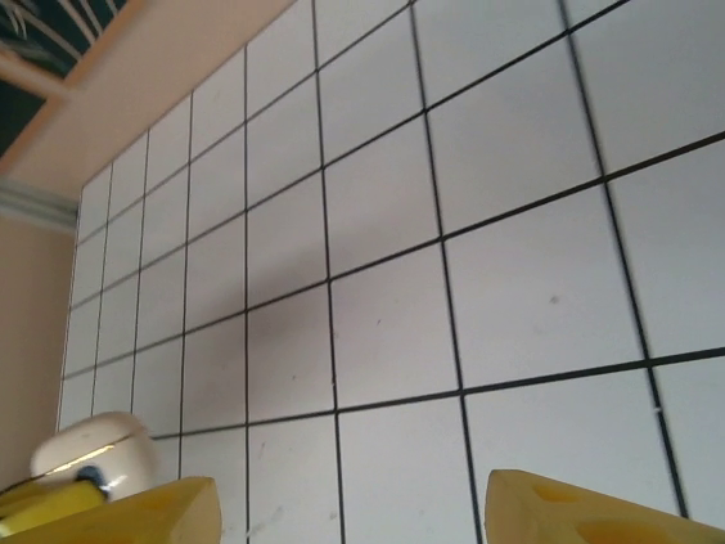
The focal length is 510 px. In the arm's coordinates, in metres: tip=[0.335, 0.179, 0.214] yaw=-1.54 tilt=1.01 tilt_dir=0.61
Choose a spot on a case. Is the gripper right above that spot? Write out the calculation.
Case: at (88, 450)
Going straight down, the gripper lands at: (632, 485)
Error right in the image ≈ -0.178 m
Error up in the image ≈ 0.018 m
Image right, in the arm's axes = (cos(yaw), sin(yaw)) = (cos(-1.54), sin(-1.54)) = (0.031, -1.000)
Image up, in the arm's axes = (-sin(yaw), cos(yaw)) = (1.000, 0.031)
Move = error right × image right + error up × image up = -0.178 × (0.031, -1.000) + 0.018 × (1.000, 0.031) = (0.012, 0.179) m
Goal = tip + move = (0.335, 0.179) + (0.012, 0.179) = (0.347, 0.358) m
Distance to move = √(0.012² + 0.179²) = 0.179 m
Lined up (within 0.02 m)? 0.179 ≥ 0.02, so no
